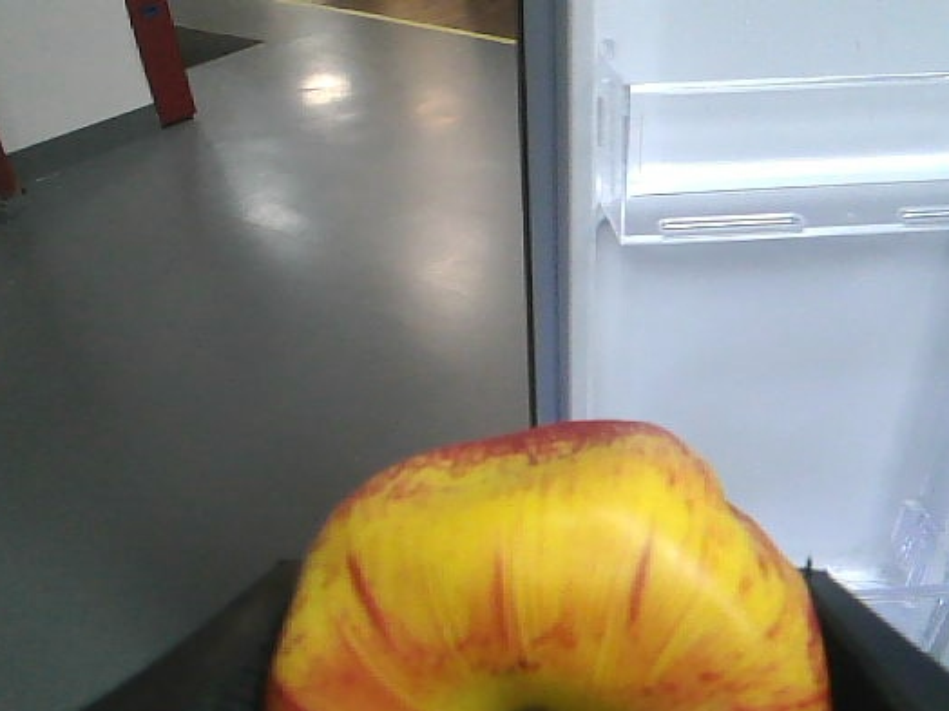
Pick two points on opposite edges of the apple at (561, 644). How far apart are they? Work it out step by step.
Physical span ≈ 5.6 cm
Opposite edges: (279, 644), (821, 644)
Span in the image = 821 - 279 = 542 px
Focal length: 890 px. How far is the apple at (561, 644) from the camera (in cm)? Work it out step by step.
Depth = focal length × physical span / span in the image = 890 × 5.6 / 542 = 9.2 cm
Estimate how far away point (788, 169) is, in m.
0.542
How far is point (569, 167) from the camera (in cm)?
51.8
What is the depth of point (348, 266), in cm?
273.5
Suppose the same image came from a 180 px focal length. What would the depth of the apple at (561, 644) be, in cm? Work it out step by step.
Depth = focal length × physical span / span in the image = 180 × 5.6 / 542 = 1.9 cm
